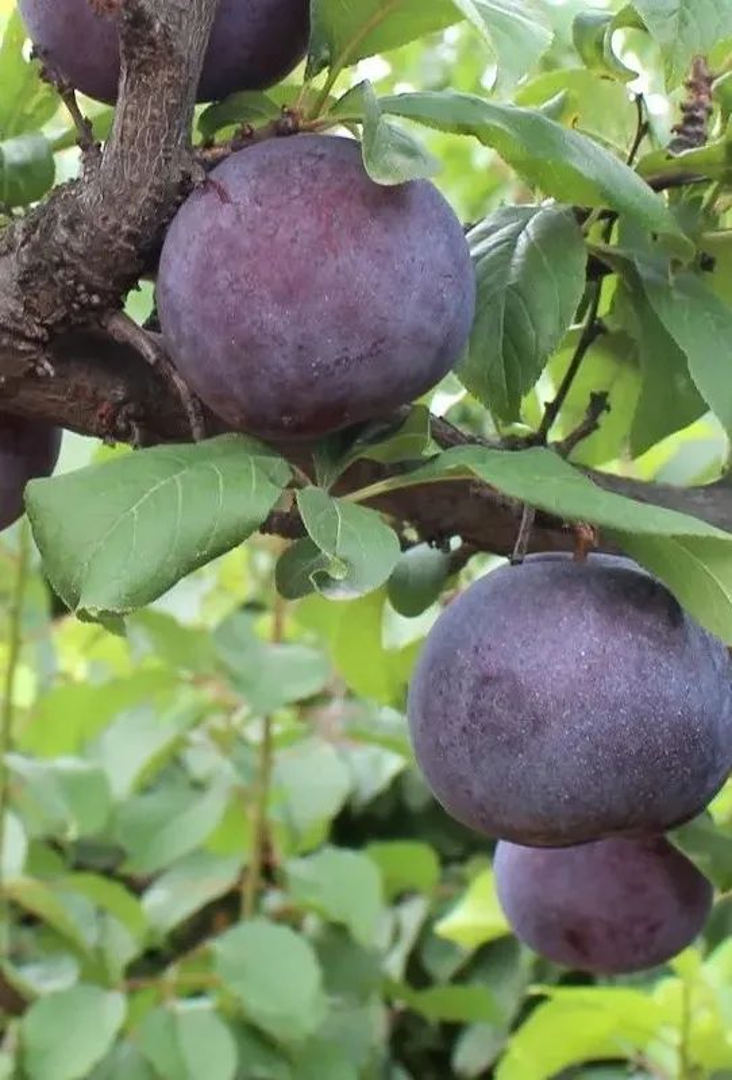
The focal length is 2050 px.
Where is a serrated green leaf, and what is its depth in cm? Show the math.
Position in the image: (544, 155)
Opposite edges: (380, 99), (690, 247)
Size in pixels = sqrt((690 - 380)^2 + (247 - 99)^2) = 344 px
True size ≈ 7.0 cm
Depth = focal length * true size / size in pixels = 2050 * 7.0 / 344 = 41.7 cm
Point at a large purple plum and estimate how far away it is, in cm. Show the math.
Position in the image: (312, 289)
Opposite edges: (158, 289), (474, 289)
Size in pixels = 474 - 158 = 316 px
True size ≈ 6.2 cm
Depth = focal length * true size / size in pixels = 2050 * 6.2 / 316 = 40.2 cm
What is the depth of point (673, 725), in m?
0.44
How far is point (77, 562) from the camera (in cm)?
38.4
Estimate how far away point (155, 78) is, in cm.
39.8
